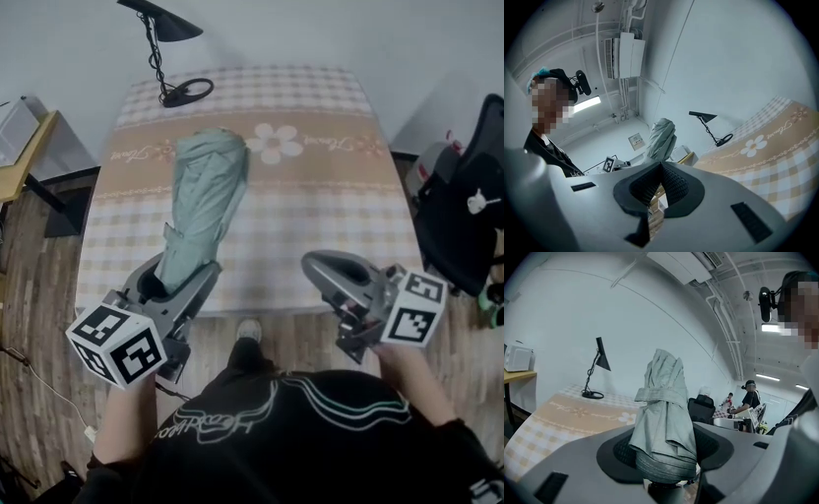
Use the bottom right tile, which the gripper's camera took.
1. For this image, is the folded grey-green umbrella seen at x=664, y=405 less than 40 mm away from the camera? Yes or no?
no
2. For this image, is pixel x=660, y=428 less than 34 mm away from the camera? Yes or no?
no
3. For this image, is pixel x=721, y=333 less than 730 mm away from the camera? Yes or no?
no
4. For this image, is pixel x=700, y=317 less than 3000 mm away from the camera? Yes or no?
yes
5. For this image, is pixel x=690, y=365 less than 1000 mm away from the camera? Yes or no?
no
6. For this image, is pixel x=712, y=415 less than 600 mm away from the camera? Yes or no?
no
